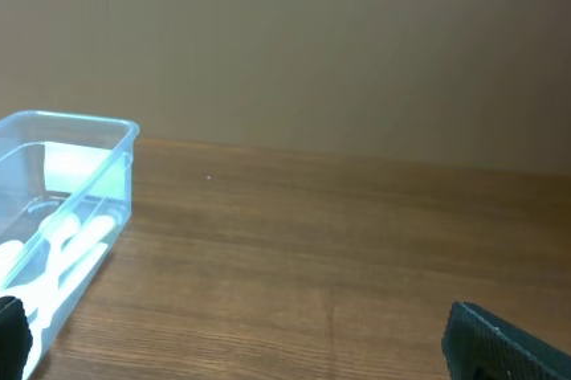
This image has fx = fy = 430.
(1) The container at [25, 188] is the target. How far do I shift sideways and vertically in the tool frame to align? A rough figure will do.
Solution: Left: 9 inches, down: 6 inches.
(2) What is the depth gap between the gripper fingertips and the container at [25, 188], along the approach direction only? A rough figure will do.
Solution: ~13 inches.
